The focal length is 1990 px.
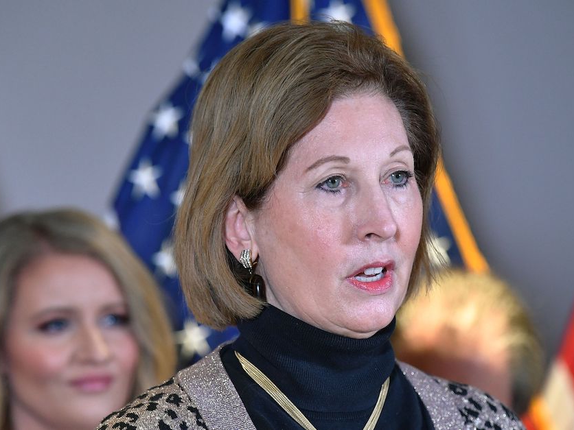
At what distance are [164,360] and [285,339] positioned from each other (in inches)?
116

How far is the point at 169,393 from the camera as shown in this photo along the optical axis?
3.43 meters

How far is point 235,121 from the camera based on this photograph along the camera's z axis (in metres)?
3.43

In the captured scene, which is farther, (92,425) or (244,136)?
(92,425)

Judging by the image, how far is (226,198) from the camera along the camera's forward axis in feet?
11.5

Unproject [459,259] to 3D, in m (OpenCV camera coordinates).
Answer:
(0.64, 0.16, 7.31)

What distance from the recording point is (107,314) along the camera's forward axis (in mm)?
6320

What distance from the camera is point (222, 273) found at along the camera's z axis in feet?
11.7

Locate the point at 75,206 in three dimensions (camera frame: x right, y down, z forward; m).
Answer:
(-0.81, -0.03, 7.59)

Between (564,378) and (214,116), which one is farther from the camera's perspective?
(564,378)

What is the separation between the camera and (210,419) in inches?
132

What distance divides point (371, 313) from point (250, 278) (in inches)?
15.5

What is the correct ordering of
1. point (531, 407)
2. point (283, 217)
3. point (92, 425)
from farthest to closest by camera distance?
point (531, 407) → point (92, 425) → point (283, 217)

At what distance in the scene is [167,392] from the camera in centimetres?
344

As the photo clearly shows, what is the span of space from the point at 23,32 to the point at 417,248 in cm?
375

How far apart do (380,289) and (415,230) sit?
0.17 metres

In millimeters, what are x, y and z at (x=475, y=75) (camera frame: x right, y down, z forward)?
(736, -547, 7762)

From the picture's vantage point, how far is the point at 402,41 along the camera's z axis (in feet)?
25.1

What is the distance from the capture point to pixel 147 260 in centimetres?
712

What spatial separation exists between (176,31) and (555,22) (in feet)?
4.84

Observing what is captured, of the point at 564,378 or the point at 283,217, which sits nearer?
the point at 283,217

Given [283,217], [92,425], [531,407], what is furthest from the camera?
[531,407]

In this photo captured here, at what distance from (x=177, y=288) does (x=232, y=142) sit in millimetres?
3851
